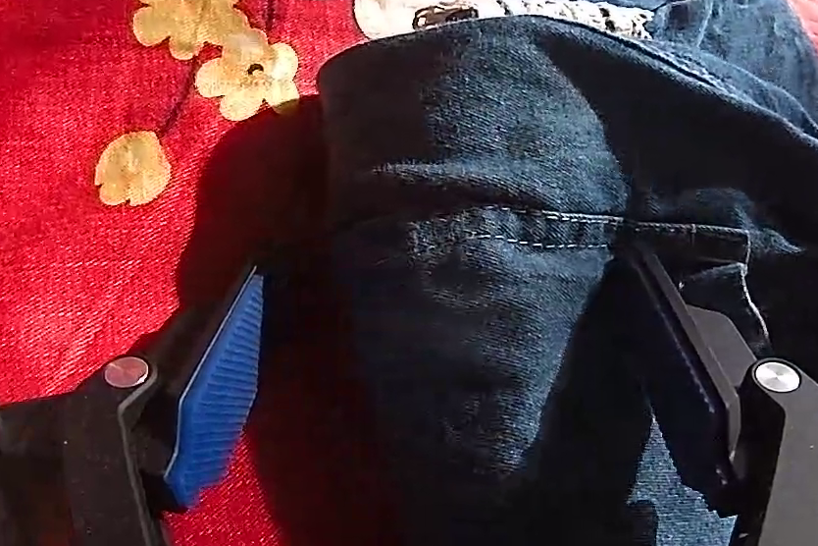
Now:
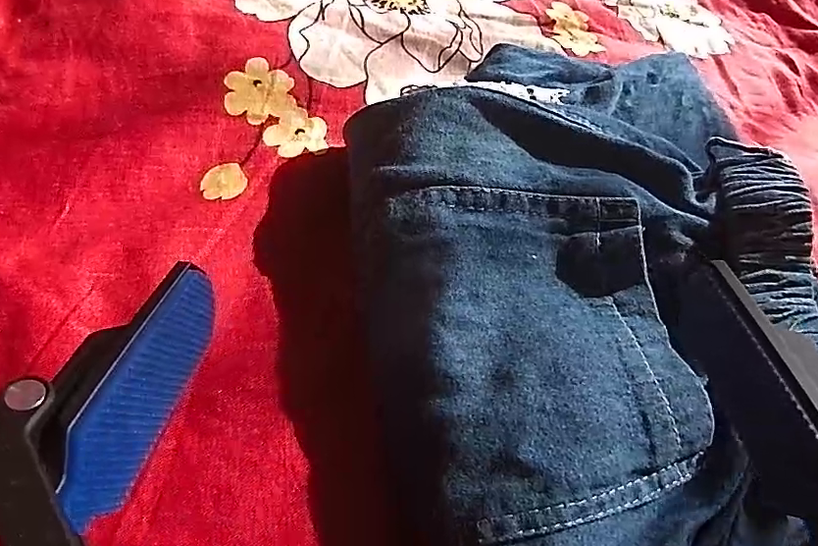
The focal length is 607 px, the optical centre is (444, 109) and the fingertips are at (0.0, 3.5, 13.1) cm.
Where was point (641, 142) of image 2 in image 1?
[771, 106]
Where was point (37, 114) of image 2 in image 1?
out of view
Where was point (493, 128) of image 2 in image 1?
[571, 87]
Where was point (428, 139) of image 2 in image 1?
[470, 116]
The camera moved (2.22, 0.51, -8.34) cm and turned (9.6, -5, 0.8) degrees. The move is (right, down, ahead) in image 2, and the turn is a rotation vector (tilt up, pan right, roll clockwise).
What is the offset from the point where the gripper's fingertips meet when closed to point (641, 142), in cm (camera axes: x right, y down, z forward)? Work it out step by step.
Same point in image 1: (771, 106)
Lens distortion: too large to triangulate
Depth by eye ≈ 21.3 cm
Right of the camera ≈ 7.2 cm
Down from the camera ≈ 1.2 cm
Offset = (right, down, depth) − fingertips = (7.2, 1.2, 21.3) − (0.0, 3.5, 13.1) = (7.2, -2.3, 8.2) cm
Between the fingers? no
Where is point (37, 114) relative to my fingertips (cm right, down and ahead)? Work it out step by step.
Same point in image 1: out of view, so can't triangulate
Depth by eye ≈ 18.6 cm
Right of the camera ≈ -14.9 cm
Down from the camera ≈ 0.2 cm
Offset = (right, down, depth) − fingertips = (-14.9, 0.2, 18.6) − (0.0, 3.5, 13.1) = (-14.9, -3.3, 5.5) cm
Between the fingers? no
